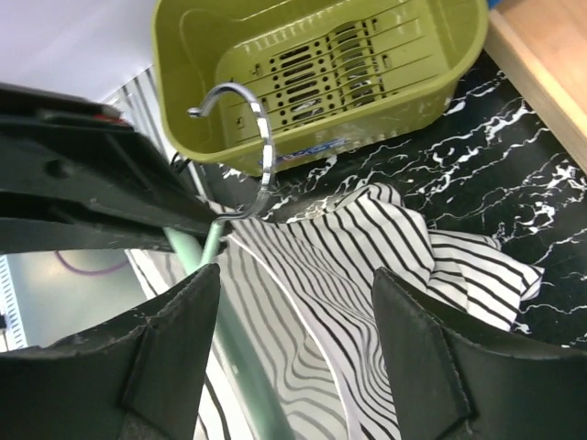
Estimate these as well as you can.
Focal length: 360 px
For this image, determine the depth of the point at (492, 211). Use centimeters. Digits only. 48
For this image, determine the depth of the point at (188, 47). Use centimeters. Digits only. 53
For this image, determine the depth of the point at (15, 235). Use centimeters. Digits only. 15
For this image, determine the depth of the point at (2, 291). Use centimeters. Digits only. 73
For this image, determine the depth of the point at (145, 226). Use centimeters. Digits only. 18
For this image, determine the depth of the point at (16, 337). Use centimeters. Digits only. 70
how far the point at (164, 121) from the point at (16, 337)
Use centimeters. Digits only. 58
